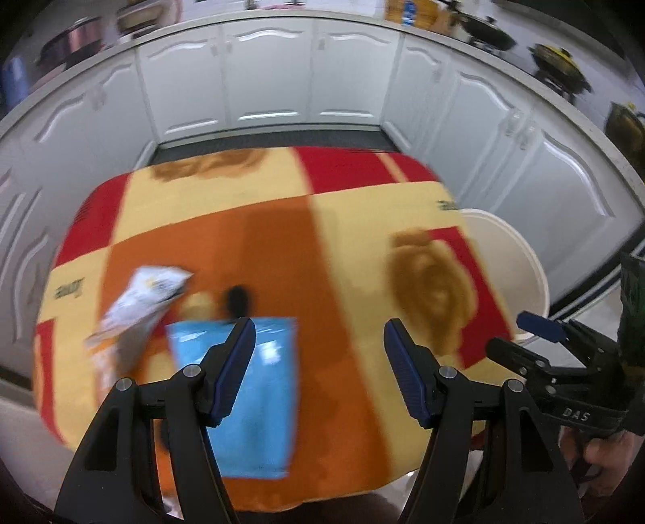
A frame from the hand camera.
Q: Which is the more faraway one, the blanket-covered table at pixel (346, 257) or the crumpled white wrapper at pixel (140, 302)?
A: the blanket-covered table
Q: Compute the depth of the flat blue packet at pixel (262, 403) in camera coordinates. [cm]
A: about 14.1 centimetres
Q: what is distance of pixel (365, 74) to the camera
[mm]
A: about 1061 millimetres
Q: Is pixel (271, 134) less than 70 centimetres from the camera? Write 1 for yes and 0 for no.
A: 0
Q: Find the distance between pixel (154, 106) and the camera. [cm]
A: about 93.2 centimetres
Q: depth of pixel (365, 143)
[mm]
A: about 1316 millimetres
